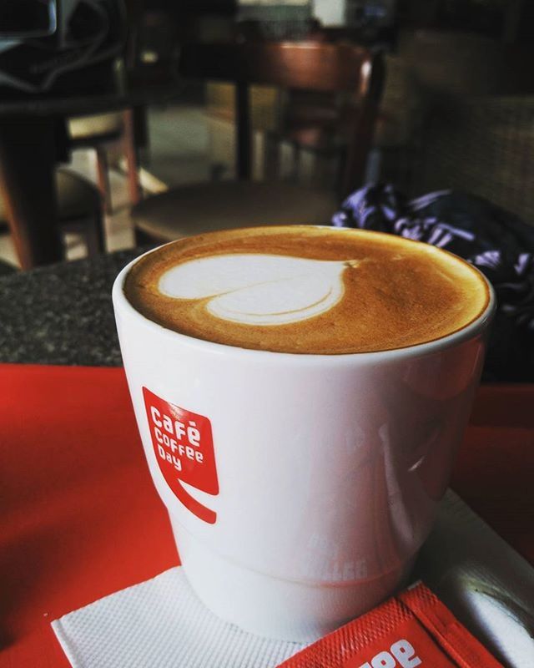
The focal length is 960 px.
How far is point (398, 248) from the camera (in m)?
0.61
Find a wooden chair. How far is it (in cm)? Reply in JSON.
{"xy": [267, 195], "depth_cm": 188.5}
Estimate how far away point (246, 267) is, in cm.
59.0
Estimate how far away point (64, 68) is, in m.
1.54
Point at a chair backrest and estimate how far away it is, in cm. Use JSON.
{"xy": [294, 77], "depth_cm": 204.8}
